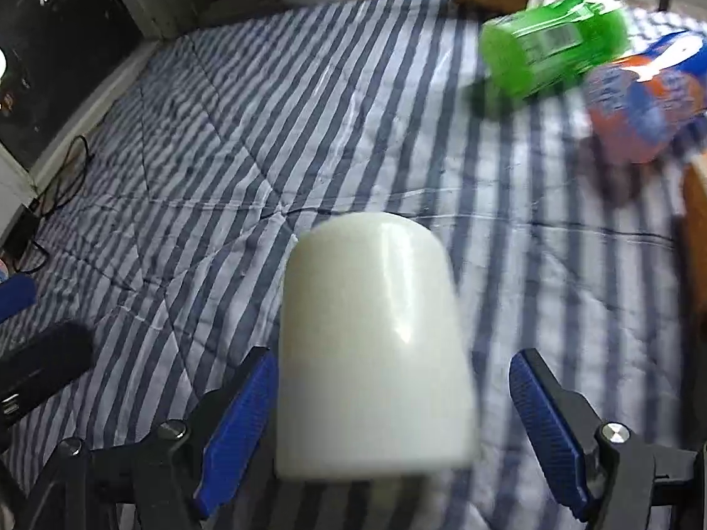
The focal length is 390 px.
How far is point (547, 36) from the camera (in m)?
0.226
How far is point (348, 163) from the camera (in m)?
0.266
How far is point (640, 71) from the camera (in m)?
0.177
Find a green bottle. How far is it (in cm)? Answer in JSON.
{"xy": [535, 49], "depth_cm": 22.7}
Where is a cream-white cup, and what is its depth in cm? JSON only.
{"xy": [375, 369], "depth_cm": 11.4}
